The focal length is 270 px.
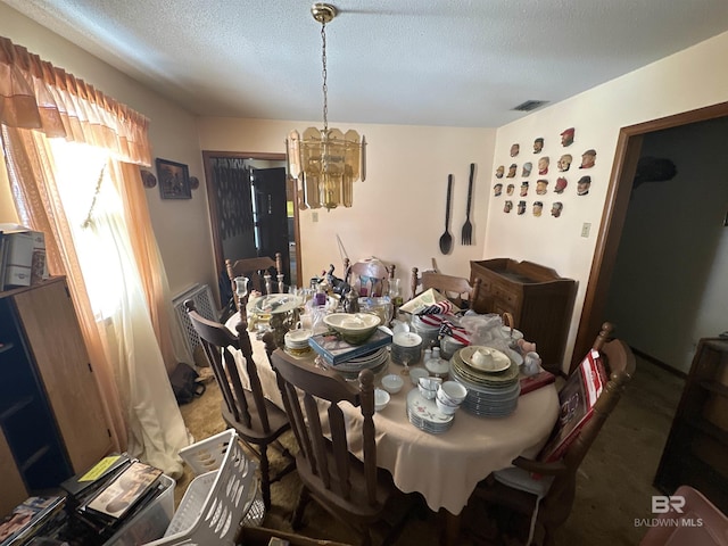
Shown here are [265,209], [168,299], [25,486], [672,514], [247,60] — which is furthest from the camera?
[265,209]

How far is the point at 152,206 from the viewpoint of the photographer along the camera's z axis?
2168 mm

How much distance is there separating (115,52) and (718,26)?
3.11m

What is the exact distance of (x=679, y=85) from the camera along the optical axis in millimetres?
1509

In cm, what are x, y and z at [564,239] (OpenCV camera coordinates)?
(166, -28, 225)

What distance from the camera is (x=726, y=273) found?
6.60ft

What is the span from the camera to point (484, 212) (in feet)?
10.8

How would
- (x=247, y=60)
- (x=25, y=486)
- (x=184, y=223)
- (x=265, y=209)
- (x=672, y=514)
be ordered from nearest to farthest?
(x=672, y=514), (x=25, y=486), (x=247, y=60), (x=184, y=223), (x=265, y=209)

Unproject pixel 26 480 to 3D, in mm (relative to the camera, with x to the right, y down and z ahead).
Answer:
(-1476, 908, 1191)

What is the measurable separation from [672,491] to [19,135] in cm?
350

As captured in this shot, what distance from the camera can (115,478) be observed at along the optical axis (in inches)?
42.4

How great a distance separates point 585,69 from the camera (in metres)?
1.71

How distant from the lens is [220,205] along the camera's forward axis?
10.8ft

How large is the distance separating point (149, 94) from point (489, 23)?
7.92ft

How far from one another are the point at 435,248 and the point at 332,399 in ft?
9.36

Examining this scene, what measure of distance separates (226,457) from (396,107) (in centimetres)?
274

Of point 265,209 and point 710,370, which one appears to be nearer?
point 710,370

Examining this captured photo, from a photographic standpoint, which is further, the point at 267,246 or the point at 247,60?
the point at 267,246

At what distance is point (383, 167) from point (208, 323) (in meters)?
2.58

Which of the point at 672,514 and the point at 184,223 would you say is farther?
the point at 184,223

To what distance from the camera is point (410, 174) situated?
314 cm

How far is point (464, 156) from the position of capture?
10.2 feet

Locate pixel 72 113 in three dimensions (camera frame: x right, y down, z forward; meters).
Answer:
(-1.40, -0.77, 1.31)
